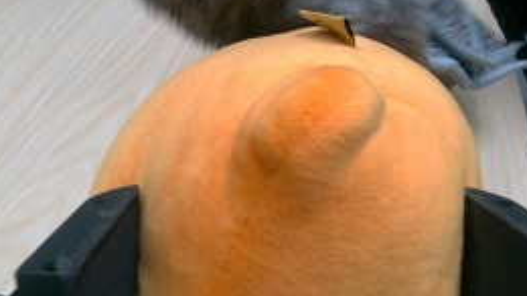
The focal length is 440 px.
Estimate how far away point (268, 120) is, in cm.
7.1
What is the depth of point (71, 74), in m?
0.304
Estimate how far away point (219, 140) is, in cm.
7.9
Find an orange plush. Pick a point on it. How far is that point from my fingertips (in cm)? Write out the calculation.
Where the fingertips would meet: at (295, 210), depth ~ 11.2 cm
Orange plush: at (294, 151), depth ~ 7.0 cm
Ahead = object depth - fingertip depth = 7.0 - 11.2 = -4.2 cm
Right of the fingertips ~ -0.4 cm
Down from the fingertips ~ -1.2 cm
Straight-line distance = sqrt(ahead**2 + right**2 + down**2) = sqrt((-4.2)**2 + (-0.4)**2 + (-1.2)**2) = 4.4 cm
